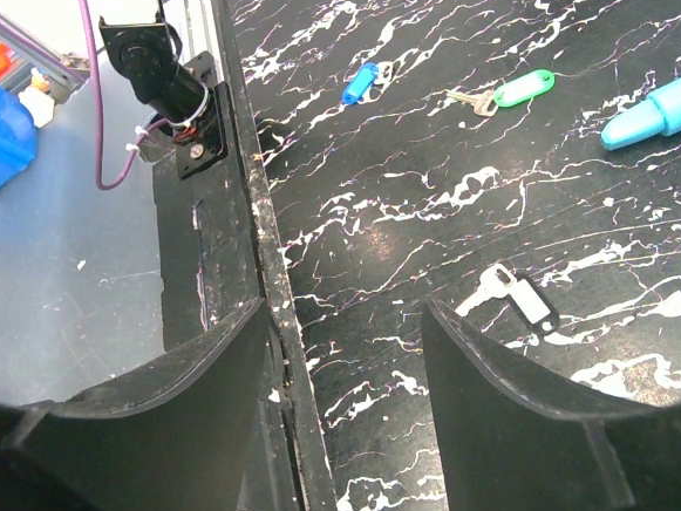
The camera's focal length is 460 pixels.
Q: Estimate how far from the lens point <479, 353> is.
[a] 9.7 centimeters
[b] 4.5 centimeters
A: a
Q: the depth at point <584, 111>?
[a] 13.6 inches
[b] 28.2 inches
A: a
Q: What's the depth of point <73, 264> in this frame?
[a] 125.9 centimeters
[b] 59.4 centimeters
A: b
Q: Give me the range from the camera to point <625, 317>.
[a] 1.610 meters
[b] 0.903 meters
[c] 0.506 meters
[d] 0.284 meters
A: d
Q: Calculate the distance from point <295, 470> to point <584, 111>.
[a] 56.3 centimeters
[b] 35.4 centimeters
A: b
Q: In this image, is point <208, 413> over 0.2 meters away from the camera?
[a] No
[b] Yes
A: a
